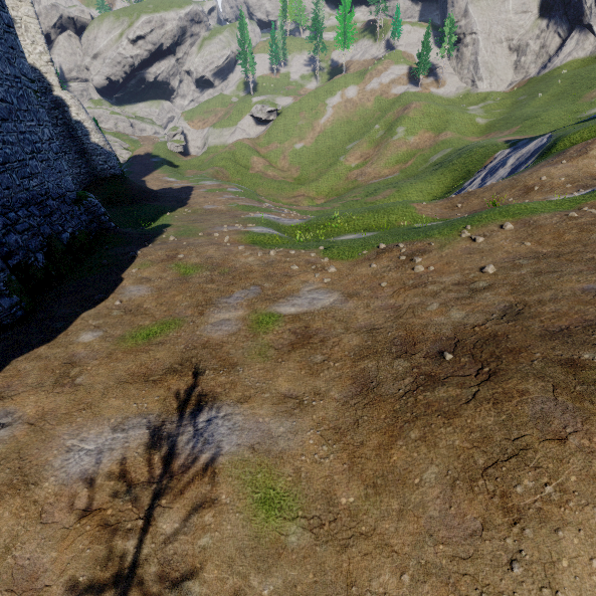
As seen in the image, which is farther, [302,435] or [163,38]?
[163,38]

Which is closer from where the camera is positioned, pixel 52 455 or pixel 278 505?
pixel 278 505

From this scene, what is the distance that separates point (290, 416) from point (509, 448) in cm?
355

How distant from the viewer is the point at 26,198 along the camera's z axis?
43.0 ft

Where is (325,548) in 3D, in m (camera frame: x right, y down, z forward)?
(0.38, 3.49, 4.47)

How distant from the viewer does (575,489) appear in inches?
150

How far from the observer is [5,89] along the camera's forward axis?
12817mm

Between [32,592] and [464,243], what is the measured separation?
488 inches

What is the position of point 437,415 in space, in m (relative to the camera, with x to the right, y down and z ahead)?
(2.25, 1.90, 5.19)

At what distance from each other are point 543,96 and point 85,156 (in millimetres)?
66034

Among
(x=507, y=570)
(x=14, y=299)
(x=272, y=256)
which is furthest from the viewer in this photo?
(x=272, y=256)

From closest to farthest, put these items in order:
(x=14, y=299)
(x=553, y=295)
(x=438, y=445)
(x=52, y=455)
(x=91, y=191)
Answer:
(x=438, y=445) < (x=52, y=455) < (x=553, y=295) < (x=14, y=299) < (x=91, y=191)

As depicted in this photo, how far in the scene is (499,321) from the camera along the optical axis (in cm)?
661

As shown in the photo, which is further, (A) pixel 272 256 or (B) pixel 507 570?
(A) pixel 272 256

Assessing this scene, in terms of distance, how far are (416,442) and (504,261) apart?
20.8 feet

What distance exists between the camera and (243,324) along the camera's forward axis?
9210 mm

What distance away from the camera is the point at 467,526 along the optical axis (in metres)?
4.10

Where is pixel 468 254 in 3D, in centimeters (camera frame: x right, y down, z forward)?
(523, -132, 990)

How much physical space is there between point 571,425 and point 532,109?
210ft

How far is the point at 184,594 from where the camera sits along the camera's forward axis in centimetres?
417

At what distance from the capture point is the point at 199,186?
4081 centimetres

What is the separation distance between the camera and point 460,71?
68412 mm

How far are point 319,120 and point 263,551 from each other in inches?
3027
